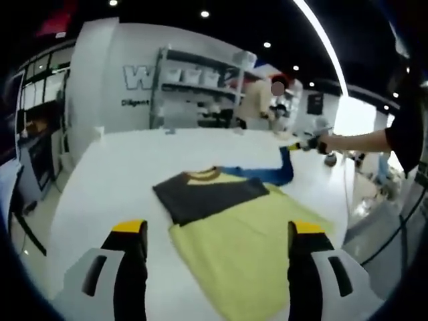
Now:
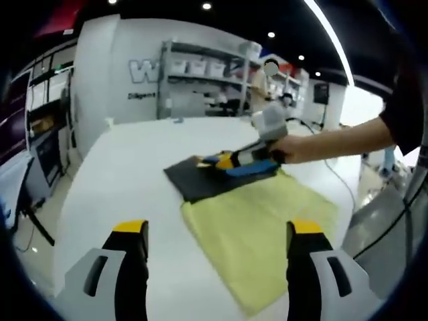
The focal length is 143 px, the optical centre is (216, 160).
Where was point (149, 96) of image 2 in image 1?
[142, 104]
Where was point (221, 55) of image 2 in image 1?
[215, 65]
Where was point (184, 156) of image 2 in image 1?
[174, 173]
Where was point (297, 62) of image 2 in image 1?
[292, 72]
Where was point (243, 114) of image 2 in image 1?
[236, 125]
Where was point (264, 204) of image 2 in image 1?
[256, 226]
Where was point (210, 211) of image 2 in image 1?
[200, 234]
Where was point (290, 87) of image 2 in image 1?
[283, 97]
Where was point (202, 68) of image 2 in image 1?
[196, 77]
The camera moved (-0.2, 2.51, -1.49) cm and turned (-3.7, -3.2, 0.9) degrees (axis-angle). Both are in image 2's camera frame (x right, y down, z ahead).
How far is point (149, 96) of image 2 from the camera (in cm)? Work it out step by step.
In image 1: (142, 104)
Lens distortion: too large to triangulate
Depth ≈ 222.5 cm
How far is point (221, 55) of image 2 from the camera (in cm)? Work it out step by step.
In image 1: (215, 65)
Lens distortion: too large to triangulate
Depth ≈ 228.1 cm
